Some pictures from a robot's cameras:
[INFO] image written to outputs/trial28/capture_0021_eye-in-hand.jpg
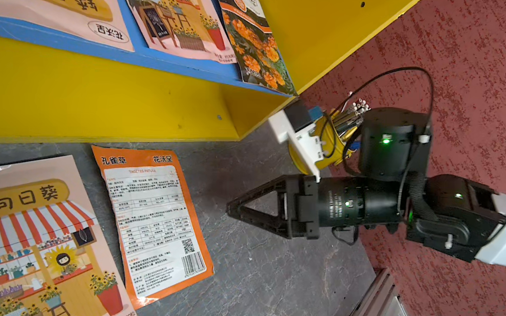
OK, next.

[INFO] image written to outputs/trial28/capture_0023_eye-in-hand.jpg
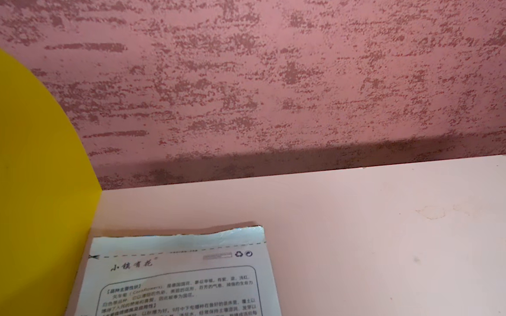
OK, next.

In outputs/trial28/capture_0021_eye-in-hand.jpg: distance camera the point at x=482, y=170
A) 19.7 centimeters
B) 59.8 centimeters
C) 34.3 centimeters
B
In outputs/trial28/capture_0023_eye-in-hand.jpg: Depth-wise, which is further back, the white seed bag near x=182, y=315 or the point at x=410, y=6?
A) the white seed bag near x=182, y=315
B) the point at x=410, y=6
B
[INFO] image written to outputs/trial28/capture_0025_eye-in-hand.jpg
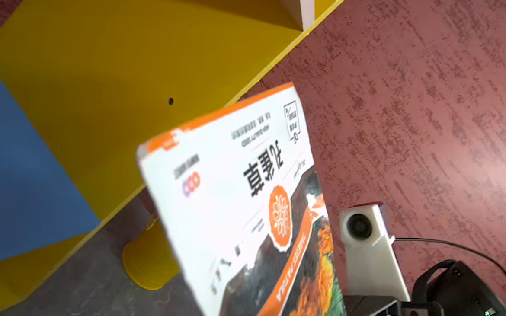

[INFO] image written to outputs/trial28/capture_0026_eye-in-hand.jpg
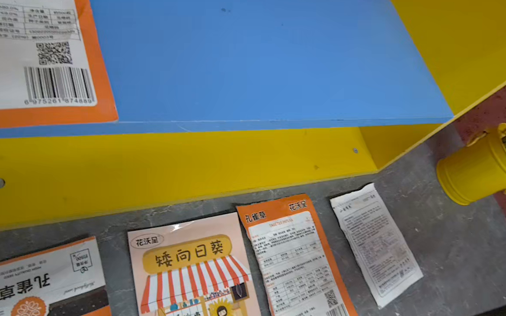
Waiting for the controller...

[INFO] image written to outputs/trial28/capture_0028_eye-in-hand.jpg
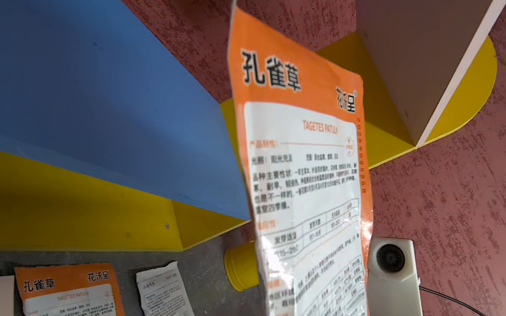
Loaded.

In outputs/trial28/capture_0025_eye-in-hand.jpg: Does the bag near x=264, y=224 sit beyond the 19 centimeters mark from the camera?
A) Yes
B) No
B
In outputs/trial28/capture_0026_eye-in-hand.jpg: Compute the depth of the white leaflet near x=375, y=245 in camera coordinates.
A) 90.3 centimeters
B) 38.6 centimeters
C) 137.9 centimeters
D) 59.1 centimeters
B
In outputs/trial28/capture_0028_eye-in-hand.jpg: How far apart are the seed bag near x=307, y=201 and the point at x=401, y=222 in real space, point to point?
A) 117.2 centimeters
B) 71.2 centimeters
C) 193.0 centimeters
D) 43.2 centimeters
B
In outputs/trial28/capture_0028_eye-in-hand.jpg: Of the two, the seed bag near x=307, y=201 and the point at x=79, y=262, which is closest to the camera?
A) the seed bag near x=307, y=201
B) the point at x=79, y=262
A
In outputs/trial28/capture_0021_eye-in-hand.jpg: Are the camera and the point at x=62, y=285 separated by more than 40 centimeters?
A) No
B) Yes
A
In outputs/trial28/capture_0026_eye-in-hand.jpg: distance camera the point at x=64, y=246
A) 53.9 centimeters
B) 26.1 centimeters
B
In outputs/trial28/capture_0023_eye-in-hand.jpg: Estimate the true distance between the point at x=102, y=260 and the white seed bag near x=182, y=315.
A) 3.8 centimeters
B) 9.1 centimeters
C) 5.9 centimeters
C
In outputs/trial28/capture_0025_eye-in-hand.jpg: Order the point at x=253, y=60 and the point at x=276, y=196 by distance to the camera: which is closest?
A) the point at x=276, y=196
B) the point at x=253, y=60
A
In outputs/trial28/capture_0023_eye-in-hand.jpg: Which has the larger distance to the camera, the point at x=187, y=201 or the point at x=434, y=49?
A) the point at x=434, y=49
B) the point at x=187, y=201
A
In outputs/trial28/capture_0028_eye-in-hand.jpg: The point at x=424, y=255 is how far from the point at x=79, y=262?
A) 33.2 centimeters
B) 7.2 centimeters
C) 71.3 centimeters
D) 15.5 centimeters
C
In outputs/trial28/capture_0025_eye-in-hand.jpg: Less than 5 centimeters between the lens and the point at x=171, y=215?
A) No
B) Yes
A
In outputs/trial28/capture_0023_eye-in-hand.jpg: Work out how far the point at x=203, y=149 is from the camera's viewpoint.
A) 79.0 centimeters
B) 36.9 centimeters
B
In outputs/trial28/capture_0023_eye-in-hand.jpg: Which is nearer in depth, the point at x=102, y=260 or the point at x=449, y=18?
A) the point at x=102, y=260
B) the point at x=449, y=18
A
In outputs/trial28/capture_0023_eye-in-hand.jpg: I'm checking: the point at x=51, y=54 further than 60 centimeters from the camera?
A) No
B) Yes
A
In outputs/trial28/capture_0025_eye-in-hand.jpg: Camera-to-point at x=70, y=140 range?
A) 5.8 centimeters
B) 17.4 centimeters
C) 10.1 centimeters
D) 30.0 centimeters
D
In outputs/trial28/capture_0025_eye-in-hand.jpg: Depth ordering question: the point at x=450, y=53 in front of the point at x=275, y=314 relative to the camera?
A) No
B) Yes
A
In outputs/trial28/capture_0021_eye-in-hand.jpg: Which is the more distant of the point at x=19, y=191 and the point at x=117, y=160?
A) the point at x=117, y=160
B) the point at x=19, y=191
A
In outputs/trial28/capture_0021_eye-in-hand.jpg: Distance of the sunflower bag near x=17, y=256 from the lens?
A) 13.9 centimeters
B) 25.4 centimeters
B
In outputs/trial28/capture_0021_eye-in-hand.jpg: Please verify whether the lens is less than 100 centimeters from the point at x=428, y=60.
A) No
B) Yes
B
